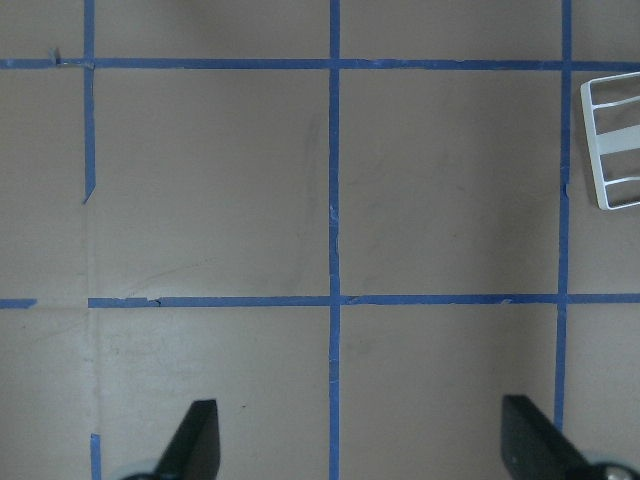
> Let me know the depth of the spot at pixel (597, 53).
Close to 473 mm.
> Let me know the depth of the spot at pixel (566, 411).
Close to 493 mm.
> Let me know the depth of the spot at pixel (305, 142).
Close to 470 mm.
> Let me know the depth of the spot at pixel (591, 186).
Close to 481 mm.
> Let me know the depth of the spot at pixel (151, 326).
Close to 475 mm.
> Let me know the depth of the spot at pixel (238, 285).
Close to 476 mm.
